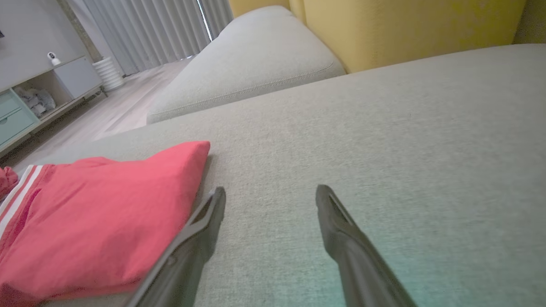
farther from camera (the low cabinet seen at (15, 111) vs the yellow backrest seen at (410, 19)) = the low cabinet
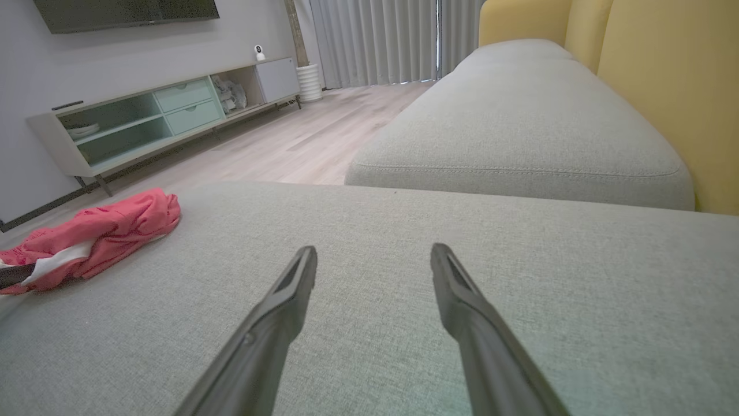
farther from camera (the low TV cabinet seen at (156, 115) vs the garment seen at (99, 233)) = the low TV cabinet
